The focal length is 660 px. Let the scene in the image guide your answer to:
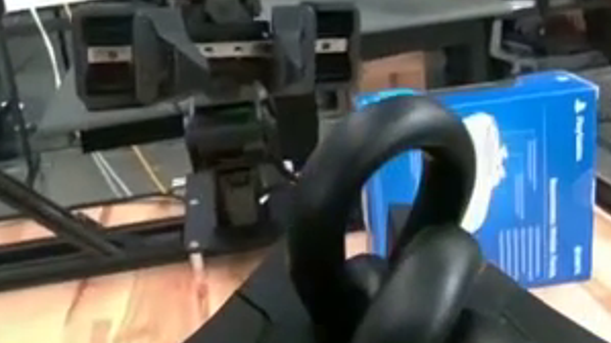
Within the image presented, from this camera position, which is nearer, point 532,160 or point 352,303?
point 352,303

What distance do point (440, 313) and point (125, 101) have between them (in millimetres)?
387

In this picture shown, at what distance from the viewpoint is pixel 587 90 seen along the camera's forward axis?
508 millimetres

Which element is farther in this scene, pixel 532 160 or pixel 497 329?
pixel 532 160

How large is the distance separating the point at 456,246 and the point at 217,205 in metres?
0.625

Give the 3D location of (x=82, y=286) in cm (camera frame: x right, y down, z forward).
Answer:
(-21.8, 11.2, 65.1)

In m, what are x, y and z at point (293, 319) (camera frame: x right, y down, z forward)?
(-0.001, 0.015, 0.070)

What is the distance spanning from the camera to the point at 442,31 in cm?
103.0

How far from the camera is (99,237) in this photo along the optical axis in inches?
26.29

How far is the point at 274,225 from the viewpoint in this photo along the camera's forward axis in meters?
0.684

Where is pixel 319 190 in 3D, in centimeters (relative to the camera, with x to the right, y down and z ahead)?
(0.2, 0.2, 7.7)

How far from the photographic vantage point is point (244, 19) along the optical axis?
433 mm

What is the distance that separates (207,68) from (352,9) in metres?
0.129

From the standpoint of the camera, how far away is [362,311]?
0.250 ft

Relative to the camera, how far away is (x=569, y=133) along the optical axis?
519 mm

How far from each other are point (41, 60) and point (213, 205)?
9.457 feet

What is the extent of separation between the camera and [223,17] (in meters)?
0.427

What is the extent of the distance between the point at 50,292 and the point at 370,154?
0.634 metres

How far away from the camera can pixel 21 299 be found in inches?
25.33

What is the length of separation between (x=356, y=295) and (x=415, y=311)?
1.1 cm
